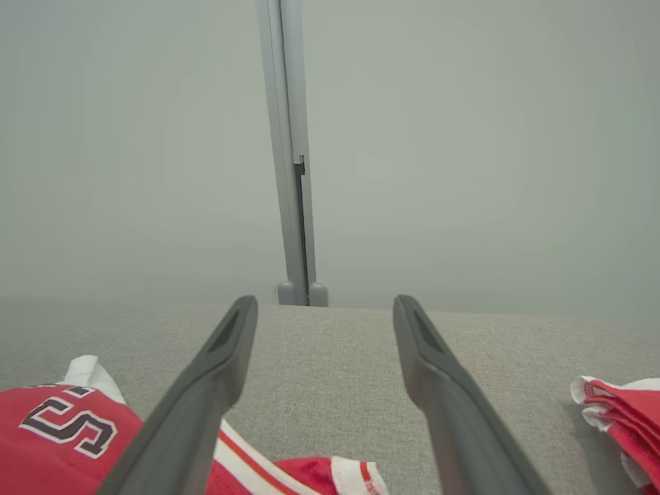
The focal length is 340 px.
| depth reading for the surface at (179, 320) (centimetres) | 38.7 |
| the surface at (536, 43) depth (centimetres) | 52.6 |
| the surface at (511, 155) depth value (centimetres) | 58.8 |
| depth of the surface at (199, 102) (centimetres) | 63.5 |
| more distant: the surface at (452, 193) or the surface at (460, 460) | surface at (452, 193) |
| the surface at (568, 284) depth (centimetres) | 65.4 |
